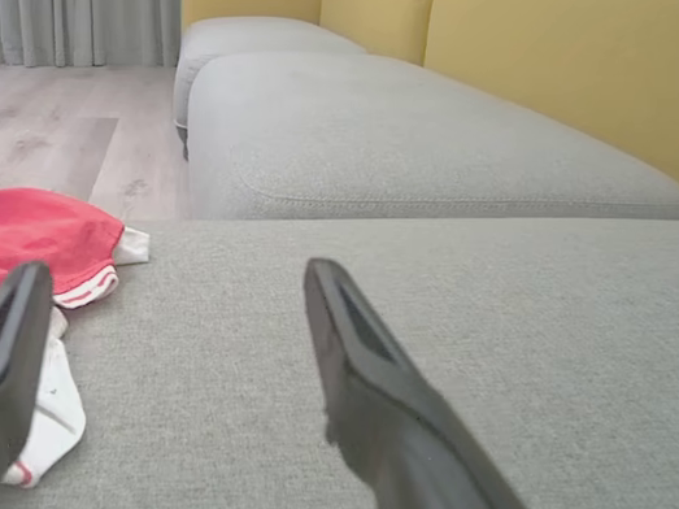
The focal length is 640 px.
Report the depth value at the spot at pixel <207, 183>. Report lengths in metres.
0.866 m
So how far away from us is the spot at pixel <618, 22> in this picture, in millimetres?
1048 mm
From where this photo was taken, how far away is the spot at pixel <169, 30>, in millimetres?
3518 mm
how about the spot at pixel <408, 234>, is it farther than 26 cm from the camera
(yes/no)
Yes
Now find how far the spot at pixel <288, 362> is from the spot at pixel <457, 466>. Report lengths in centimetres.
24.5 cm
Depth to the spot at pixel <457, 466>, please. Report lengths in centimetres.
7.4 cm
